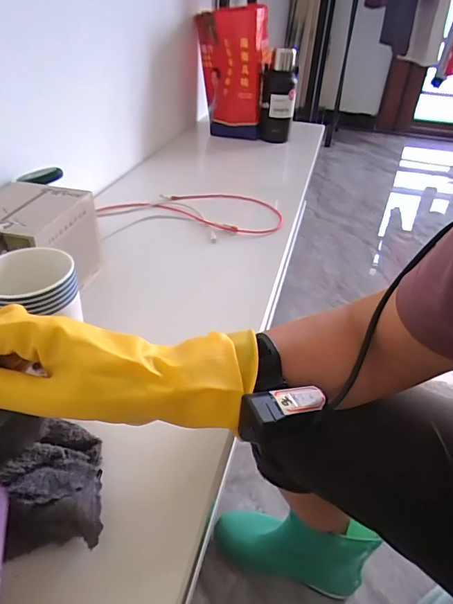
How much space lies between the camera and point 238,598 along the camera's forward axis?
0.638 meters

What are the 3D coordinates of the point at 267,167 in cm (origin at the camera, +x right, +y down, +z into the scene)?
(12.6, -41.8, 125.2)

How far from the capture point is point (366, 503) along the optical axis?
39.5 cm

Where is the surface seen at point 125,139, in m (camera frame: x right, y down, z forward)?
(-0.406, -0.654, 1.626)

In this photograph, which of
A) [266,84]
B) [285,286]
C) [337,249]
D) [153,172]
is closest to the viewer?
[153,172]

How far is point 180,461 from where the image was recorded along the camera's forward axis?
0.398m

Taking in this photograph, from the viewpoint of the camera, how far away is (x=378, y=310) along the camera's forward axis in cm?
33.6

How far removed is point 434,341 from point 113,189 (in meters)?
0.886

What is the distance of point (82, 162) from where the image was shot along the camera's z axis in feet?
5.416

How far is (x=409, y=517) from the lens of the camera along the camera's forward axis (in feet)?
1.242

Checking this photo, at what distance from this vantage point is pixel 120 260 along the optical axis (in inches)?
26.21

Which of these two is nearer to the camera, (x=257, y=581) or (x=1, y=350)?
(x=1, y=350)

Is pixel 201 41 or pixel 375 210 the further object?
pixel 375 210

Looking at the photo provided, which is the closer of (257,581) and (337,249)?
(257,581)

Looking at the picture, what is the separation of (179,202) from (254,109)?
23.84 inches

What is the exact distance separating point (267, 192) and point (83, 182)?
875mm

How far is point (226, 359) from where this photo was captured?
0.991 feet

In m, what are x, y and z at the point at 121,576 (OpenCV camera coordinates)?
(-0.089, 0.233, 0.343)

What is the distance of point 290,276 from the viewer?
1.403m

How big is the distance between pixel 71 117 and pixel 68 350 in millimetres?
1512

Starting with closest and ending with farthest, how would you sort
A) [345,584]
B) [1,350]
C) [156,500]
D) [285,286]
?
[1,350] → [156,500] → [345,584] → [285,286]

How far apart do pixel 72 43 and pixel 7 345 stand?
131.7 centimetres

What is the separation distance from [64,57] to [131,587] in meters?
1.444
